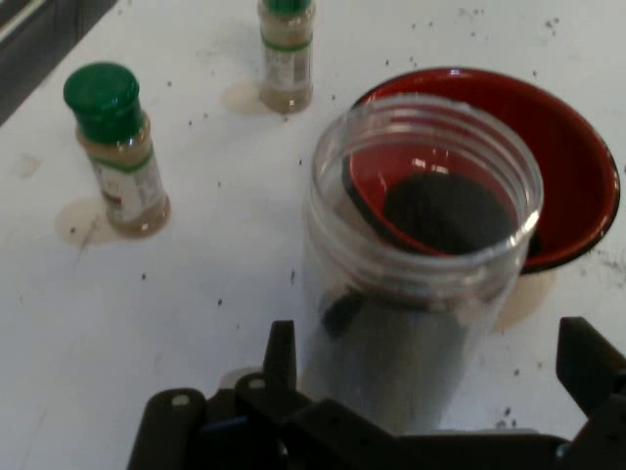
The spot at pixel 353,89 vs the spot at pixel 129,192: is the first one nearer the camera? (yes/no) No.
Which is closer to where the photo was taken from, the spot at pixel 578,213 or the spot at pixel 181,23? The spot at pixel 578,213.
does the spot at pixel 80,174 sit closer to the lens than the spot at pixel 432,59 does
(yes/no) Yes.
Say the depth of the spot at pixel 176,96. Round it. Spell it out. Forty-four centimetres.
